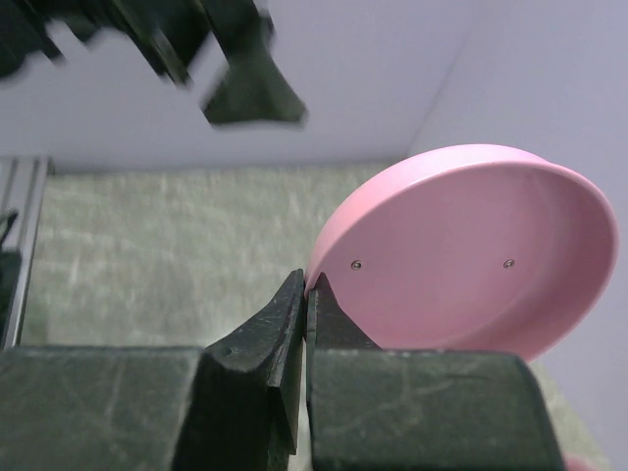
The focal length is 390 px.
**Question:** Roughly how far is the spot at pixel (188, 61) from the spot at pixel (592, 100) in the actual scene (cm)? Tell me briefly.
**Answer:** roughly 52.8 cm

**Question:** does the spot at pixel (447, 90) exceed 40 cm in distance from the camera
**Answer:** yes

**Question:** Next, the distance between the spot at pixel (331, 172) and the spot at pixel (456, 173). (in cm) Tell me briefly.
**Answer:** roughly 70.6 cm

**Question:** Quick check: how far is the spot at pixel (384, 88) from the spot at pixel (278, 284) (cm)? Tell me briefly.
**Answer:** Somewhere around 43.5 cm.

**Question:** Tell me which of the spot at pixel (592, 100) and the spot at pixel (456, 173) is more distant from the lens. Tell me briefly.
**Answer:** Farther: the spot at pixel (592, 100)

**Question:** Need depth of the spot at pixel (278, 284) from the camera. (in cm) Tell me briefly.
**Answer:** Somewhere near 59.2 cm.

**Question:** whats closer to the camera the spot at pixel (384, 88) or the spot at pixel (188, 61)
Tell me briefly.
**Answer:** The spot at pixel (188, 61) is closer to the camera.

